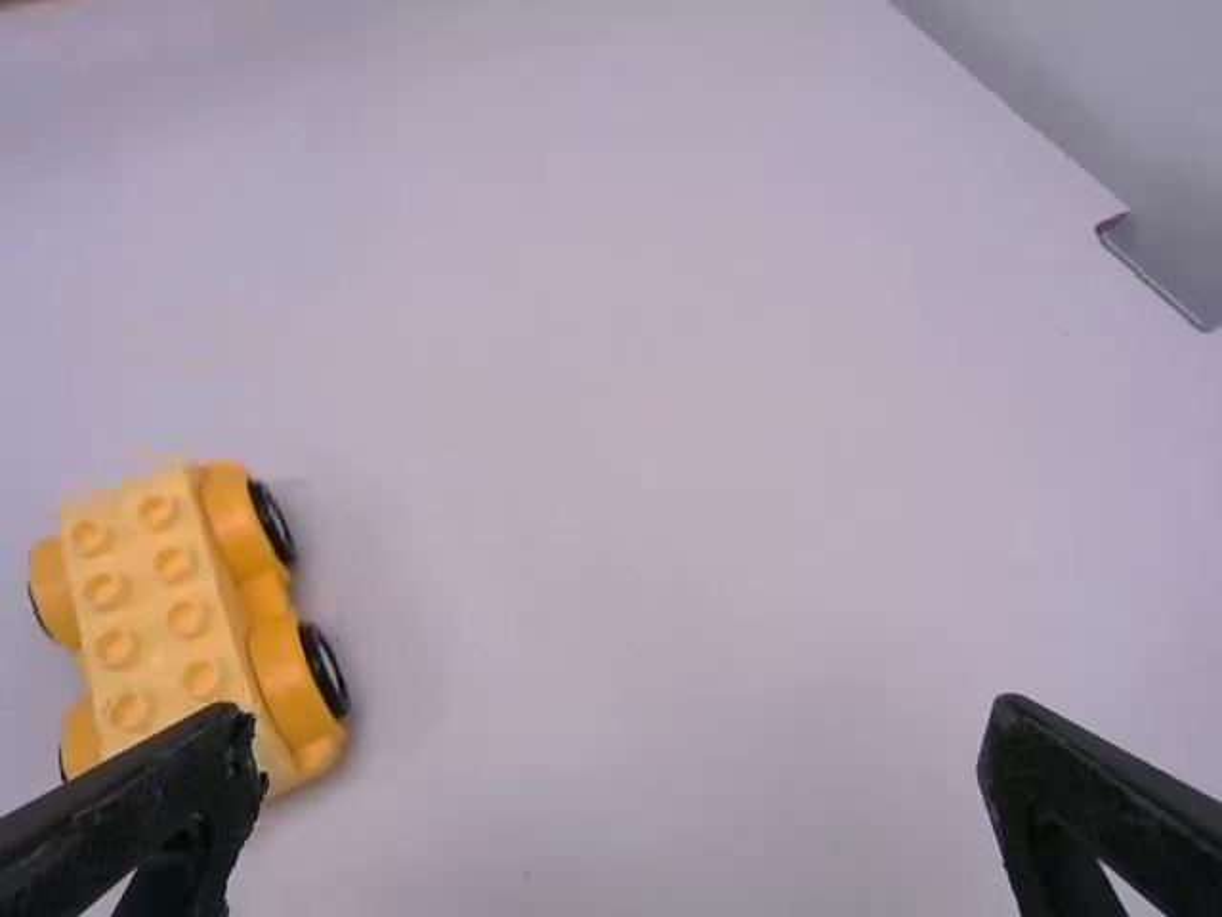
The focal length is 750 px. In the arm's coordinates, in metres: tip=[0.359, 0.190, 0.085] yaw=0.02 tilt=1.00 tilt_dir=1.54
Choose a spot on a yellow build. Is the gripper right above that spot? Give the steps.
Yellow build: at (159, 581)
Going straight down, the gripper lands at: (584, 832)
Gap right in the image ≈ -0.104 m
Gap up in the image ≈ 0.049 m
Image right, in the arm's axes = (cos(yaw), sin(yaw)) = (cos(0.02), sin(0.02)) = (1.000, 0.020)
Image up, in the arm's axes = (-sin(yaw), cos(yaw)) = (-0.020, 1.000)
Move = gap right × image right + gap up × image up = -0.104 × (1.000, 0.020) + 0.049 × (-0.020, 1.000) = (-0.105, 0.047) m
Target = tip + move = (0.359, 0.190) + (-0.105, 0.047) = (0.254, 0.237) m
Distance to move = √((-0.105)² + 0.047²) = 0.115 m
Lined up (within 0.02 m)? 0.115 ≥ 0.02, so no
